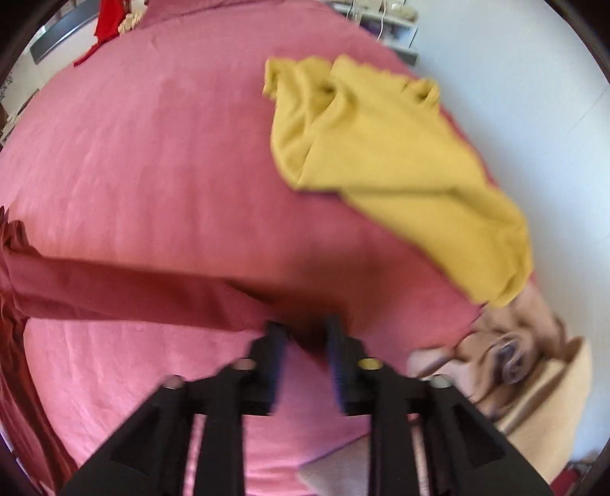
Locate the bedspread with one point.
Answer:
(171, 152)

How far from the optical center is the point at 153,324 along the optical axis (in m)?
0.148

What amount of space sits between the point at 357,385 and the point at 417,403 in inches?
0.94

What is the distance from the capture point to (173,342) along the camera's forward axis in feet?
0.478

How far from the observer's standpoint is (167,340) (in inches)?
5.73

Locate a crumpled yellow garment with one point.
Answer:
(381, 160)

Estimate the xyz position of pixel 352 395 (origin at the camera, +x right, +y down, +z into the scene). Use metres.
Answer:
(0.017, 0.048, 0.070)

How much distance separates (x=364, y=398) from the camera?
6.8 centimetres

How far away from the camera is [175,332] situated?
14.8cm

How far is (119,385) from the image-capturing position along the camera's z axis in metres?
0.135

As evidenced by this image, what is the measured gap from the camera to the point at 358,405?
6.9 cm

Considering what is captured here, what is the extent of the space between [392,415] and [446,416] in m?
0.019

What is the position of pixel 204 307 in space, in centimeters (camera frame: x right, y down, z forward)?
(-7.0, 3.6, 15.5)

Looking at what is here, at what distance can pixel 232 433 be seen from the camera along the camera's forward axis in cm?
4.7
